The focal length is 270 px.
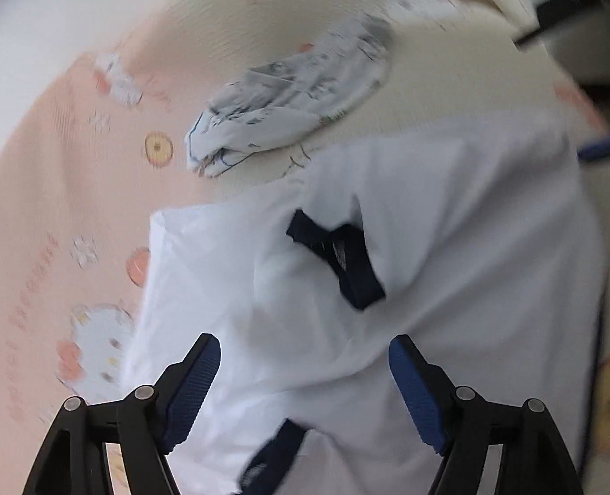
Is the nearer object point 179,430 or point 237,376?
point 179,430

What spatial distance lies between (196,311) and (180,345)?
0.049 metres

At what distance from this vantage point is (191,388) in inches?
3.12

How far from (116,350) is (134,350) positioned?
0.146 ft

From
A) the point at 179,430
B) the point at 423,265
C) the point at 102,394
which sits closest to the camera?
the point at 179,430

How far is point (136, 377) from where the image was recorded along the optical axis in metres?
0.309

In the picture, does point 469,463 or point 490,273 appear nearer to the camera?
point 469,463

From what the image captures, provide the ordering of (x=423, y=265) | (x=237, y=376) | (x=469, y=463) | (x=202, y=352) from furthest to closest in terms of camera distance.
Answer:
(x=237, y=376) > (x=423, y=265) > (x=202, y=352) > (x=469, y=463)

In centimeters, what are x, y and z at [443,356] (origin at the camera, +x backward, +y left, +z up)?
(-12.1, -7.2, -5.6)

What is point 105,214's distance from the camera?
362 mm

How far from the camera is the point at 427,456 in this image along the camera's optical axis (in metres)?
0.110

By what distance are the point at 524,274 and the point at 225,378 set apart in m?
0.235

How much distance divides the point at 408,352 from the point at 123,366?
0.438 m

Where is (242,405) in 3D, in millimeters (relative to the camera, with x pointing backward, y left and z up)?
(-193, 52, -130)

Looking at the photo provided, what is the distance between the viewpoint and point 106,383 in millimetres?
315

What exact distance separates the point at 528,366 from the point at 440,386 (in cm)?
7.1

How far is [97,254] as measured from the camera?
1.153ft

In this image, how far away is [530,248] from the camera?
0.373 ft

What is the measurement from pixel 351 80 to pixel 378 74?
30 millimetres

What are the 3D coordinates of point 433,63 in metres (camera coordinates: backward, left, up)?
(-0.197, -0.123, 0.179)

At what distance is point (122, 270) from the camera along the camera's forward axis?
369 mm

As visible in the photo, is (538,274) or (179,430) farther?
(538,274)

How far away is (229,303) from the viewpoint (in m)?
0.237
